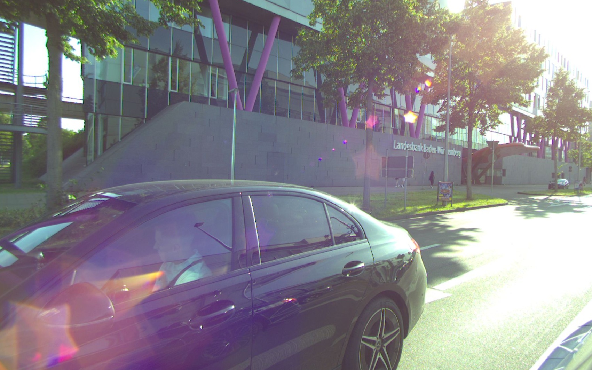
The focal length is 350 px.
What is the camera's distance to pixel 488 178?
177 feet

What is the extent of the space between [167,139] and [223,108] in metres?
4.09

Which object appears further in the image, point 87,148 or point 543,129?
point 543,129

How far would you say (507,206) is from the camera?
17.1 m

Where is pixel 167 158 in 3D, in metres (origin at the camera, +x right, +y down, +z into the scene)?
(-7.21, -1.45, 19.19)

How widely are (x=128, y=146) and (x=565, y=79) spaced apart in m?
38.1

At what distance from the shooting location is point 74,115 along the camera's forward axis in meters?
34.3

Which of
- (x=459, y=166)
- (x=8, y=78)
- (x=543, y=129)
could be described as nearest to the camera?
(x=8, y=78)

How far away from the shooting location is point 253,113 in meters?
22.8

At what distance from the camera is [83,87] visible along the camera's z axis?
18.5 metres

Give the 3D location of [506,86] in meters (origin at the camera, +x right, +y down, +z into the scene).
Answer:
(10.34, -4.68, 17.03)

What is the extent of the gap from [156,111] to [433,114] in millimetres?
31815

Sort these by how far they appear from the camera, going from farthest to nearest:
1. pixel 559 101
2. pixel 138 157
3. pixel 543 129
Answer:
1. pixel 543 129
2. pixel 559 101
3. pixel 138 157

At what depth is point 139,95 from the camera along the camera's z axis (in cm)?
2020

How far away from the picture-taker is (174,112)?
19.4 m

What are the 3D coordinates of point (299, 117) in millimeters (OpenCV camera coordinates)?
(245, -5259, 27920)

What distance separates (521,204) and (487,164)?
3917cm

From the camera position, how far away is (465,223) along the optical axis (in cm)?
1093

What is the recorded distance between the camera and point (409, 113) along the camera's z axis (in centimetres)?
3591

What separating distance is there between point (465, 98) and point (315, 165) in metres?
11.1

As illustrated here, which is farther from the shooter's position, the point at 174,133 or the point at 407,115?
the point at 407,115

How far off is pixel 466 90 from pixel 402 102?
15815 mm

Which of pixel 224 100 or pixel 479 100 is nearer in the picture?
pixel 479 100
